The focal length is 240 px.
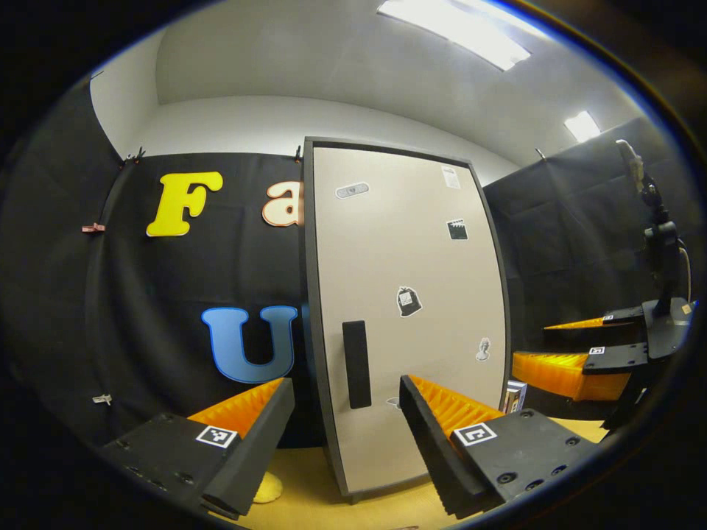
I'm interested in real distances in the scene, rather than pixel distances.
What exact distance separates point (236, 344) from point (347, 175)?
66.3 centimetres

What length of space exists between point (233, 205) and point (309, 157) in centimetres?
53.4

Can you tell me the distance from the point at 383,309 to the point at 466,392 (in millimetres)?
242

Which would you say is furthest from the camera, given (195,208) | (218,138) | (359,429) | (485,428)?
(218,138)

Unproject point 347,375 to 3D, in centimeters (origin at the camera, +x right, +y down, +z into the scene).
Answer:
(-0.6, 15.9, 26.6)

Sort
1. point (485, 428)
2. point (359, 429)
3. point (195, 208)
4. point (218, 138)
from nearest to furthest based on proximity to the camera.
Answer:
point (485, 428), point (359, 429), point (195, 208), point (218, 138)

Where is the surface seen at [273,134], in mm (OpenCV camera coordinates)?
(-399, -766, 992)

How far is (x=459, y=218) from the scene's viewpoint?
0.40 metres

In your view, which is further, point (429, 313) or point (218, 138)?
point (218, 138)

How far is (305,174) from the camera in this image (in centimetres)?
35.6

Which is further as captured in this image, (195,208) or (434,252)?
(195,208)

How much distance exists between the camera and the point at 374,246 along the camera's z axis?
0.35 meters

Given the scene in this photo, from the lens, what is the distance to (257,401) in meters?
0.10

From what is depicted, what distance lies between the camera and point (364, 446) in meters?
0.27

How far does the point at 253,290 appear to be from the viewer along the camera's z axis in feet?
2.38

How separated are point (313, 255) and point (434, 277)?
19.1 cm

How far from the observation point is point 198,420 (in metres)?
0.07

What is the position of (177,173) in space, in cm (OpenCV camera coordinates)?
(-68.8, -42.3, 68.6)

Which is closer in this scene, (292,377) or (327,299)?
(327,299)

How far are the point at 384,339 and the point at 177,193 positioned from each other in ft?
2.94

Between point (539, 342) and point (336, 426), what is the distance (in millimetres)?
1296

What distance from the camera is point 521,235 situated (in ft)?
3.51

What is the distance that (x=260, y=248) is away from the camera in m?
0.77
